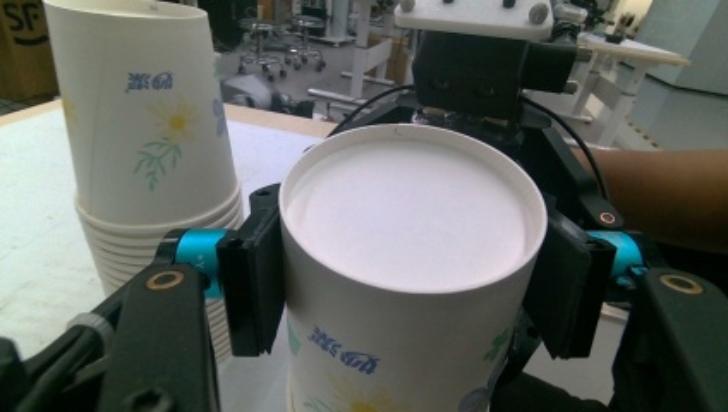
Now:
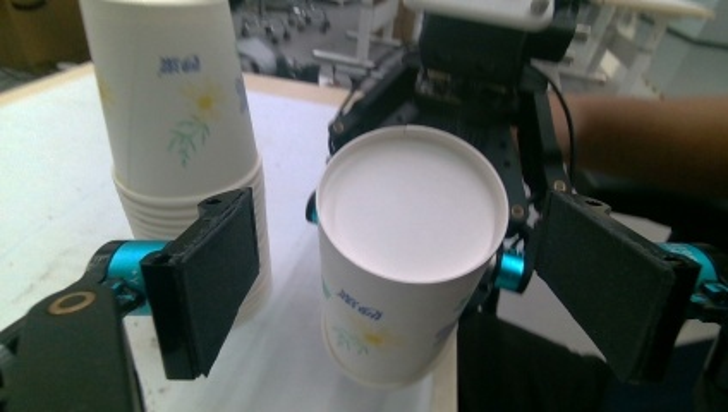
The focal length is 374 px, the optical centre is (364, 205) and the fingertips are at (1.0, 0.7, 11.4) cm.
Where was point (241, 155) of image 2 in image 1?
[217, 181]
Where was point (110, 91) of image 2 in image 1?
[74, 108]
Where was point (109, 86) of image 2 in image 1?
[72, 103]
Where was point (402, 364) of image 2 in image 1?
out of view
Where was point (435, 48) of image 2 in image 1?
[430, 74]
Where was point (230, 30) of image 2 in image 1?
[209, 49]
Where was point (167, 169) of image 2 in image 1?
[133, 193]
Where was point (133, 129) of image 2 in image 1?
[96, 149]
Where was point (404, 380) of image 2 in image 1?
out of view
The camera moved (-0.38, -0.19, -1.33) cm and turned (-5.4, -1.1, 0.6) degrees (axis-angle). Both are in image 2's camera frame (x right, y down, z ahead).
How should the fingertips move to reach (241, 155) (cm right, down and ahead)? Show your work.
Match in image 1: (217, 181)
Lens distortion: small
Corrected for the turn = (217, 181) rotated by (5.4, 1.1, -0.6) degrees = (223, 147)
Parallax in x = 223 - 241 = -18 px
Pixels from centre = 223 - 364 = -141 px
Depth = (focal length * move right - pixels from centre * move ahead) / parallax = (374 * (-0.38) - (-141) * (-1.33)) / (-18) = (-142.12 - 187.53) / (-18) = -329.65 / (-18) = 18.3 cm
Right of the camera = (x - centre x) * depth / focal length = (241 - 364) * 18.3 / 374 = -6.0 cm
Down from the camera = (y - centre y) * depth / focal length = (155 - 205) * 18.3 / 374 = -2.4 cm
Offset = (right, down, depth) - fingertips = (-6.0, -2.4, 18.3) - (1.0, 0.7, 11.4) = (-7.0, -3.1, 6.9) cm
Between the fingers? no
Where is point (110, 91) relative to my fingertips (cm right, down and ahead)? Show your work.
Match in image 1: (74, 108)
Lens distortion: small
Corrected for the turn = (74, 108) rotated by (5.4, 1.1, -0.6) degrees = (76, 74)
Parallax in x = 76 - 110 = -34 px
Pixels from centre = 76 - 364 = -288 px
Depth = (focal length * move right - pixels from centre * move ahead) / parallax = (374 * (-0.38) - (-288) * (-1.33)) / (-34) = (-142.12 - 383.04) / (-34) = -525.16 / (-34) = 15.4 cm
Right of the camera = (x - centre x) * depth / focal length = (110 - 364) * 15.4 / 374 = -10.5 cm
Down from the camera = (y - centre y) * depth / focal length = (91 - 205) * 15.4 / 374 = -4.7 cm
Offset = (right, down, depth) - fingertips = (-10.5, -4.7, 15.4) - (1.0, 0.7, 11.4) = (-11.5, -5.4, 4.0) cm
Between the fingers? no
